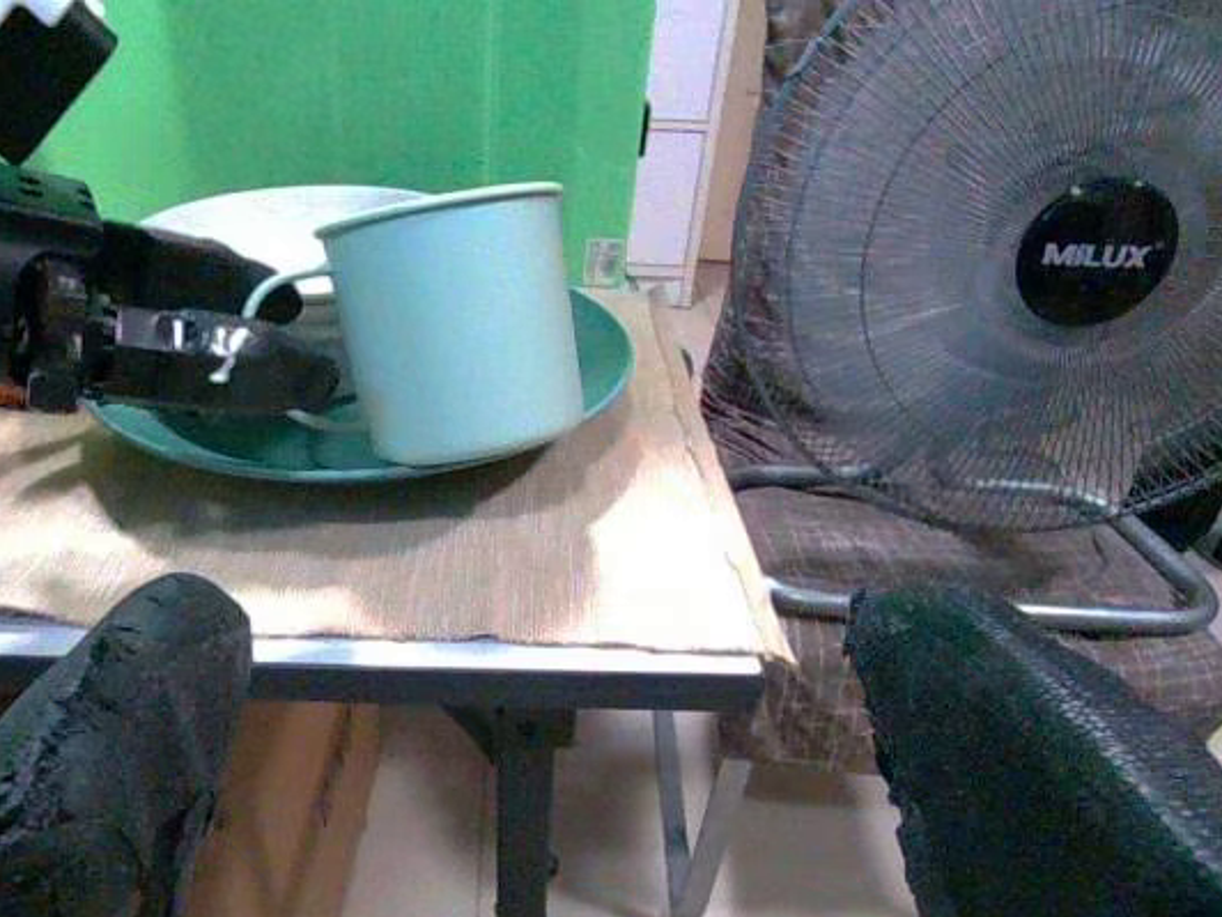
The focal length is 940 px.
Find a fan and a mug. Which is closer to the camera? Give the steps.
Fan: at (981, 230), depth ≈ 60.4 cm
Mug: at (451, 281), depth ≈ 27.4 cm
Compare the depths: 27.4 < 60.4
Closer to the camera: mug
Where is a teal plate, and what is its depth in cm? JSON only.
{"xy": [164, 435], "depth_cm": 33.6}
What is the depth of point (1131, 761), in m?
0.06
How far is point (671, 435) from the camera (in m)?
0.40
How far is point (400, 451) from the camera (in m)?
0.29
